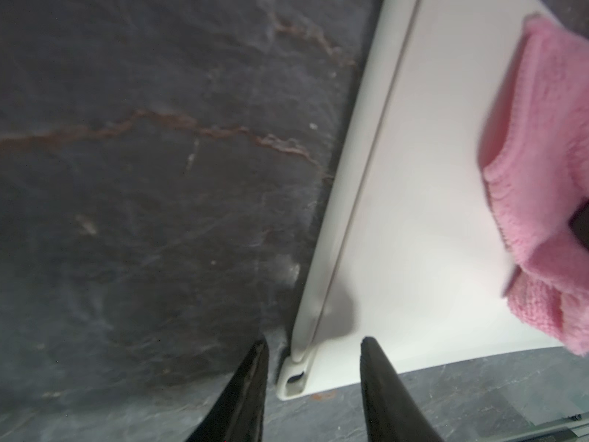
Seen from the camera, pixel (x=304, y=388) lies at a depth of 11.1 centimeters.
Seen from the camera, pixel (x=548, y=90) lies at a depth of 8.2 centimeters.
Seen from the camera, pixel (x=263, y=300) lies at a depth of 8.9 centimeters.
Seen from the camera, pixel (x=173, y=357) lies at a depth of 8.7 centimeters.
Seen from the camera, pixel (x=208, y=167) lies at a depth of 6.8 centimeters.
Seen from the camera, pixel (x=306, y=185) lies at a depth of 7.8 centimeters.
